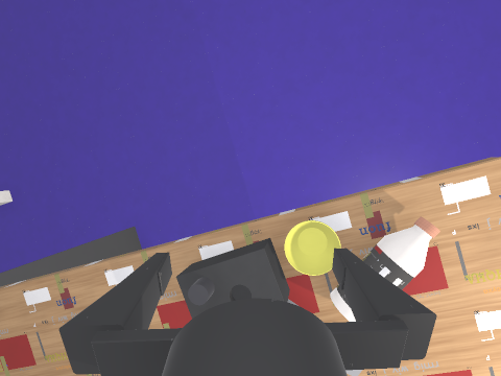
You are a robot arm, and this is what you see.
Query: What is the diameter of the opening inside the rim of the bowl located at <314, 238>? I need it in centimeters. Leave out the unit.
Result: 7.9
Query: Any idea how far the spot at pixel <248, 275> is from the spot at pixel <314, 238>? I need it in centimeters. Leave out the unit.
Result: 11.6
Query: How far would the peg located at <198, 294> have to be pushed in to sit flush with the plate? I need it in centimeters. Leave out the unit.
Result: 2.5
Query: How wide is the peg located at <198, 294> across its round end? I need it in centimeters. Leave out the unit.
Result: 3.1
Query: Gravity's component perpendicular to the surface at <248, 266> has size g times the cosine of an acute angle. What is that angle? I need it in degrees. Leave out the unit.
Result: 0
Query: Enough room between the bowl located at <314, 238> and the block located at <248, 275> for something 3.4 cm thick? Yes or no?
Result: No
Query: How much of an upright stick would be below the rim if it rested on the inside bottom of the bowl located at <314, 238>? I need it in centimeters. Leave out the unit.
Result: 3.3
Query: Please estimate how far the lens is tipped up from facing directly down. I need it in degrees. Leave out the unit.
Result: 14
